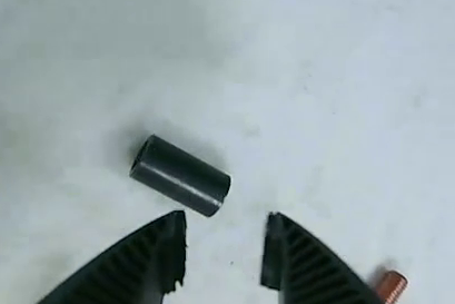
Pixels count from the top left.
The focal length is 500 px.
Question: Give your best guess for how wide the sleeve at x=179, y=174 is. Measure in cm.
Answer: 1.7 cm

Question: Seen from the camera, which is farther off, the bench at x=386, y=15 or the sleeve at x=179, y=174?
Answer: The bench

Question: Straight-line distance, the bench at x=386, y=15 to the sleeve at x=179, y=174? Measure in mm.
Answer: 116 mm

